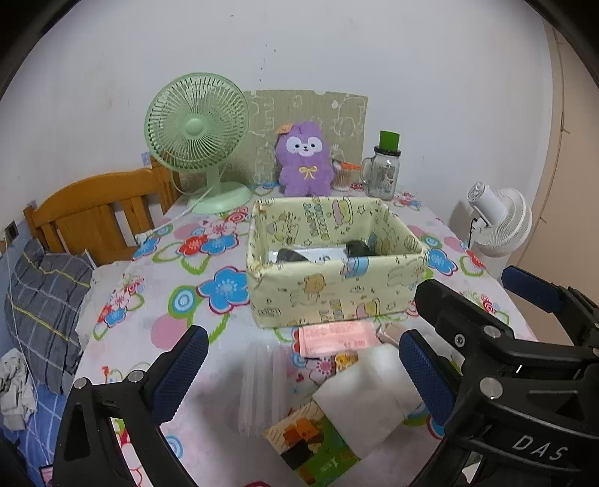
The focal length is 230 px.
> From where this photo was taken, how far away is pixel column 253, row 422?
18 centimeters
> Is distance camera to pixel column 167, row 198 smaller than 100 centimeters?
yes
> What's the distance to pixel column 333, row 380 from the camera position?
17 centimeters
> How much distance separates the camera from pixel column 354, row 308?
26 centimeters
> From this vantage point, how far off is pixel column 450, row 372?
6 centimeters
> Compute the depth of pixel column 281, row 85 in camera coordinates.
49 centimeters
